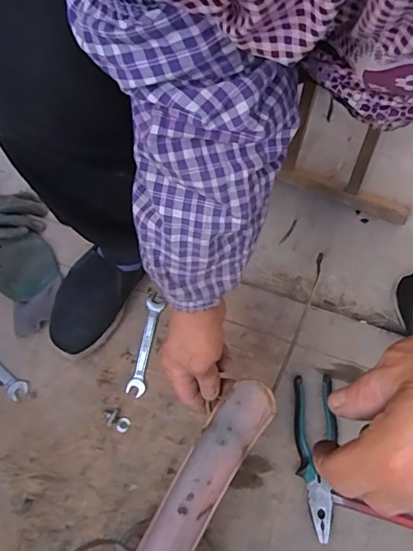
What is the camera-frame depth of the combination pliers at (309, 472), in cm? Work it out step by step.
Opposite edges: (323, 385), (327, 543)
Real size across the view ≈ 20.8 cm
Size in the image = √((327 − 323)² + (543 − 385)²) = 158 px
Focal length ≈ 480 px
Distance from the camera = focal length × real size / size in the image = 480 × 20.8 / 158 = 63.2 cm
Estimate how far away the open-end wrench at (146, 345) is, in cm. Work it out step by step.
Opposite edges: (157, 295), (133, 397)
Real size across the view ≈ 15.6 cm
Size in the image = √((157 − 133)² + (397 − 295)²) = 105 px
Distance from the camera = focal length × real size / size in the image = 480 × 15.6 / 105 = 71.3 cm
